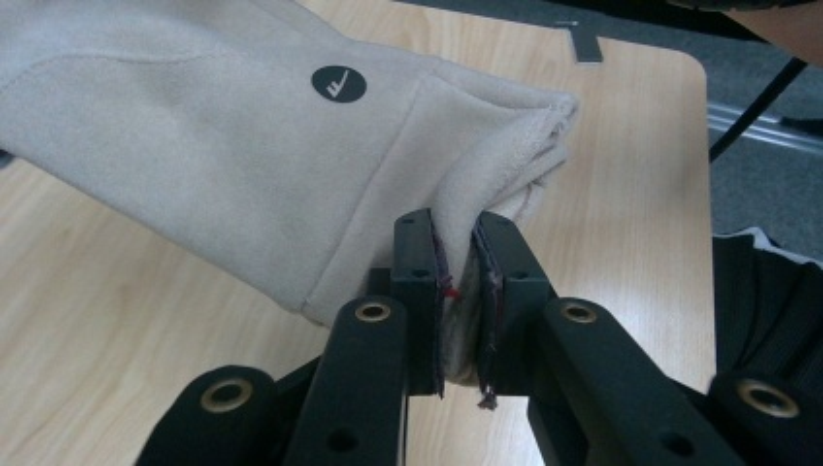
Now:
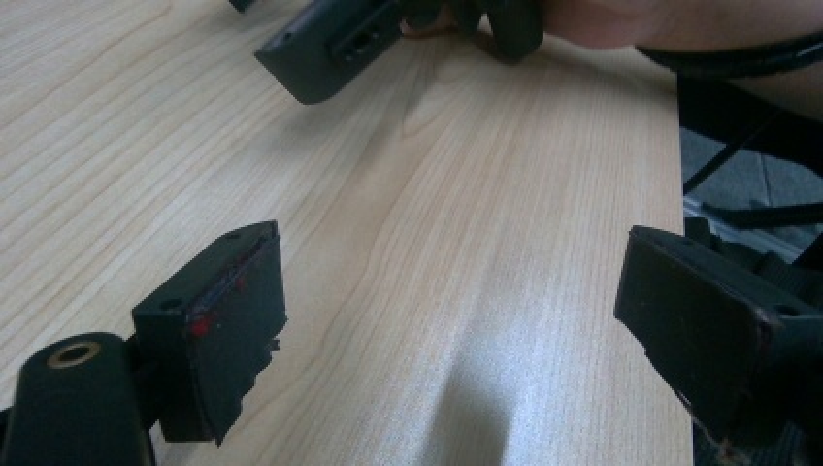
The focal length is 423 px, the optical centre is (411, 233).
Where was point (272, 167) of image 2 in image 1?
hidden
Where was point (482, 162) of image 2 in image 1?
[557, 279]
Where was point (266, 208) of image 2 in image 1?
hidden
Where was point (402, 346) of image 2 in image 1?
[532, 436]
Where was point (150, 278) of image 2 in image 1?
hidden
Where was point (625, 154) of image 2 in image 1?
[666, 239]
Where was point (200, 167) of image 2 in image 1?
hidden
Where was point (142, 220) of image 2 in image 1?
hidden
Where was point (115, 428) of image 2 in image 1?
on the gripper
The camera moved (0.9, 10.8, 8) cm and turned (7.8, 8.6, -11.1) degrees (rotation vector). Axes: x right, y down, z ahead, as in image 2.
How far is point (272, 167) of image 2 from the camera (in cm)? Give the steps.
In image 1: hidden, so can't triangulate
Estimated depth ≈ 15.7 cm
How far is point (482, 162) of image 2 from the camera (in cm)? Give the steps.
In image 1: (557, 279)
Lens distortion: small
Without the rotation = (557, 279) rotated by (-7.8, -8.6, 11.1) degrees = (475, 357)
Disparity in y = 357 − 162 = 195 px
Pixels from centre = 357 − 233 = 124 px
Depth = (focal length × move down − pixels from centre × move ahead) / disparity = (423 × 10.8 − 124 × 8) / 195 = (4568.4 − 992) / 195 = 3576.4 / 195 = 18.3 cm
